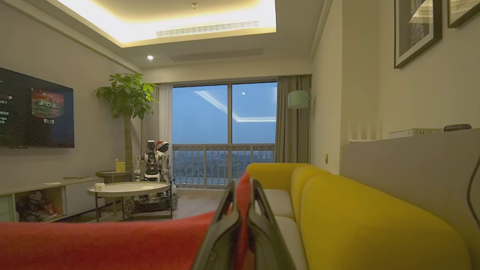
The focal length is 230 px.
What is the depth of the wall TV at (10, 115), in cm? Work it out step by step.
Actual size ≈ 73.3 cm
Edges: (10, 70), (10, 147)
Size in the image = 147 − 70 = 77 px
Distance from the camera = focal length × actual size / size in the image = 230 × 73.3 / 77 = 218.9 cm
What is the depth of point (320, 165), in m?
2.679
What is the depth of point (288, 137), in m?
3.817
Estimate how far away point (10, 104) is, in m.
2.090
